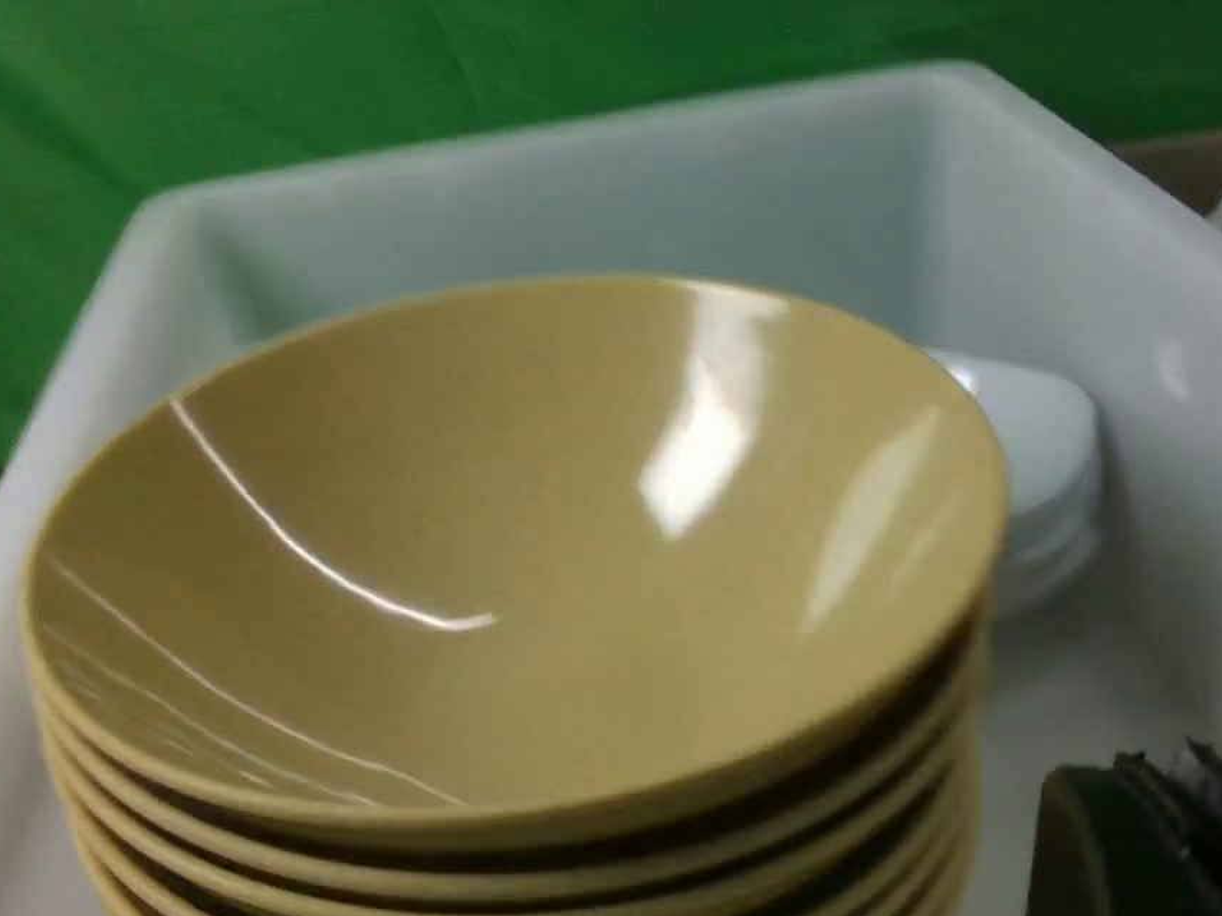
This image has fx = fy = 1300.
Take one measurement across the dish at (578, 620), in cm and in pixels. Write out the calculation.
Actual span ≈ 20.9 cm
Opposite edges: (24, 625), (1003, 507)
Span in the image = √((1003 − 24)² + (625 − 507)²) = 986 px
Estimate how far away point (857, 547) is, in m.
0.336
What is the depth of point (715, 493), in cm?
37.6
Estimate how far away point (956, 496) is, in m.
0.303
